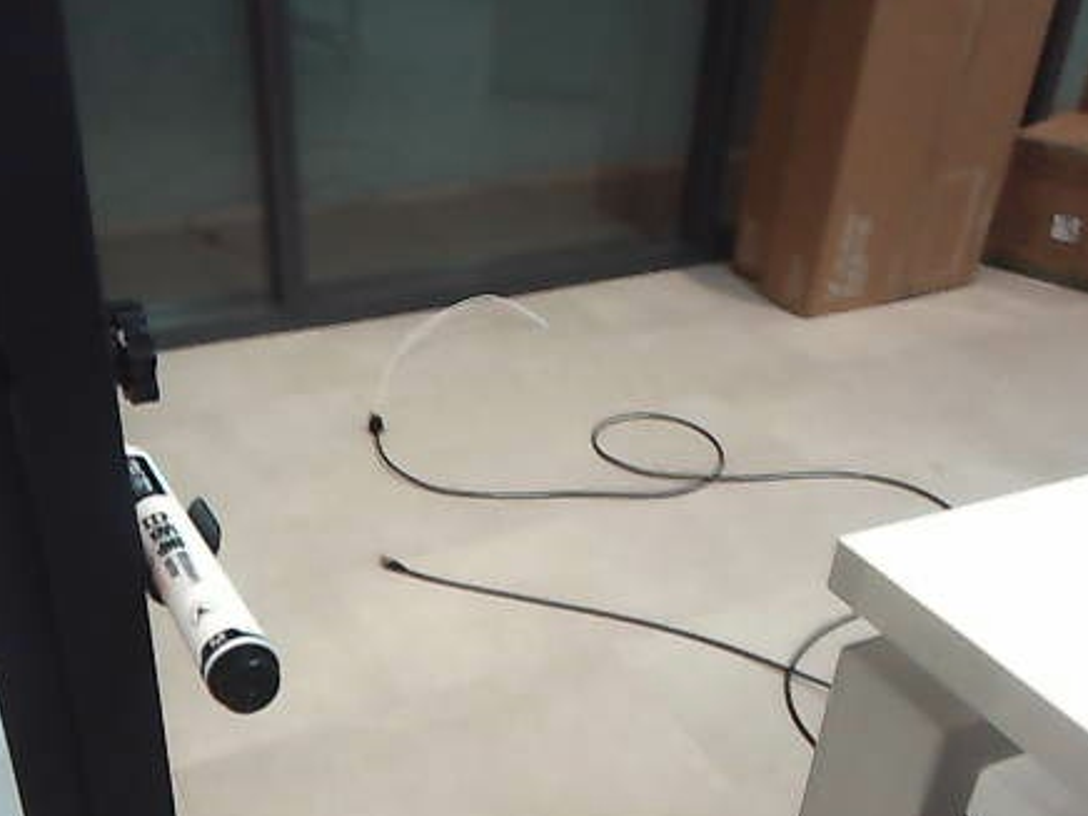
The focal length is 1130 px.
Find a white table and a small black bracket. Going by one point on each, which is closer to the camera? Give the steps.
White table: pixel (1051, 617), depth ≈ 41.0 cm
Small black bracket: pixel (136, 353), depth ≈ 24.3 cm
Comparison: 24.3 < 41.0
Answer: small black bracket
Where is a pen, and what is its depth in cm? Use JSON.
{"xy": [203, 612], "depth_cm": 23.7}
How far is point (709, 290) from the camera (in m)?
2.726
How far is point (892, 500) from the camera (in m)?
1.933
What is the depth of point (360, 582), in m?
1.685
